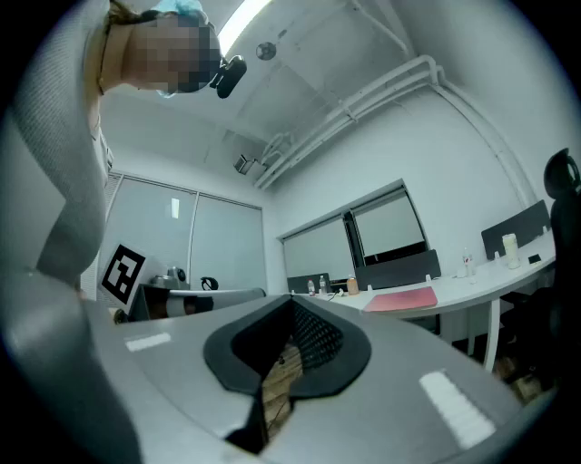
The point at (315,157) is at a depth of 210 cm.
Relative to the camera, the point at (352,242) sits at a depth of 167 cm.
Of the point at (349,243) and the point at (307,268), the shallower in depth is the point at (349,243).
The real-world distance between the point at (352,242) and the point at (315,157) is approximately 148 cm.
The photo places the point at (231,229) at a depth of 203 cm.
